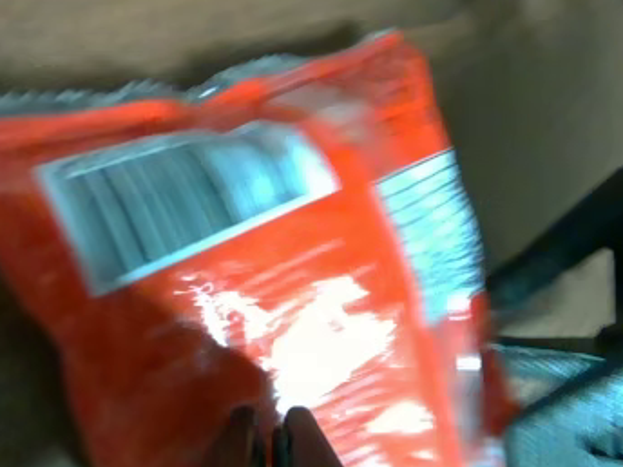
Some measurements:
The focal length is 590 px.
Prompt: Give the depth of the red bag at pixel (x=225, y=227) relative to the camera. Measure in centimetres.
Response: Roughly 9.4 cm

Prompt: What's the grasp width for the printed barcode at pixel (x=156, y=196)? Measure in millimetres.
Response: Roughly 20 mm

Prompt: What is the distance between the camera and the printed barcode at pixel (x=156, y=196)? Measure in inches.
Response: Roughly 3.6 in

